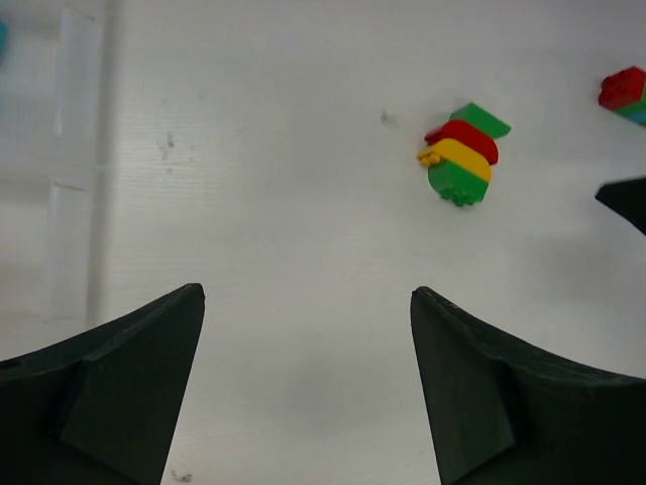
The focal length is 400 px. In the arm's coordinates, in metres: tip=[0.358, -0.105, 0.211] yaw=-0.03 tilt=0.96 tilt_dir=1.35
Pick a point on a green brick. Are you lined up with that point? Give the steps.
Green brick: pixel (471, 113)
Spot straight below the gripper: (251, 280)
Gap right in the image ≈ 0.188 m
Gap up in the image ≈ 0.150 m
Image right, in the arm's axes = (cos(yaw), sin(yaw)) = (cos(-0.03), sin(-0.03)) = (1.000, -0.030)
Image up, in the arm's axes = (-sin(yaw), cos(yaw)) = (0.030, 1.000)
Move = gap right × image right + gap up × image up = 0.188 × (1.000, -0.030) + 0.150 × (0.030, 1.000) = (0.193, 0.144) m
New position = tip + move = (0.358, -0.105) + (0.193, 0.144) = (0.551, 0.039) m
Distance to move = √(0.193² + 0.144²) = 0.241 m
Lined up (within 0.02 m)? 0.241 ≥ 0.02, so no
